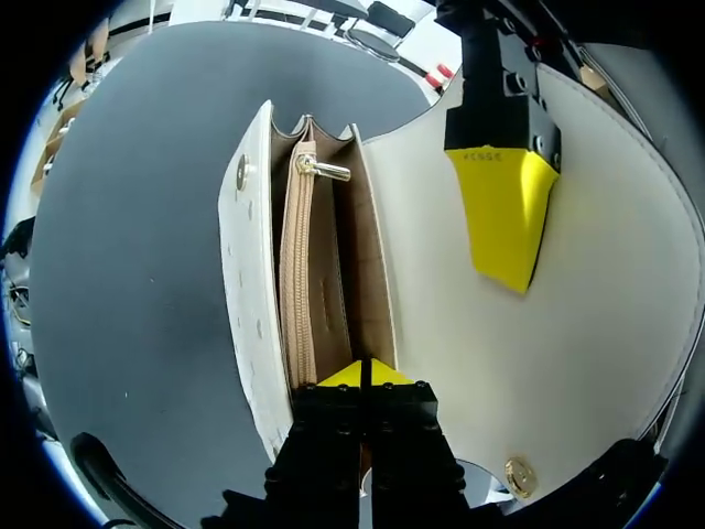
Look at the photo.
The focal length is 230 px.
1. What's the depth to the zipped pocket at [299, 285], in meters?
0.088 m, roughly.
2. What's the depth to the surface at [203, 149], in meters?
0.165 m, roughly.
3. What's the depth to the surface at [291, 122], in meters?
0.229 m, roughly.
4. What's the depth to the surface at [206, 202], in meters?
0.165 m, roughly.
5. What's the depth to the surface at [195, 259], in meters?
0.153 m, roughly.
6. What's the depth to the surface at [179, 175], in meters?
0.149 m, roughly.
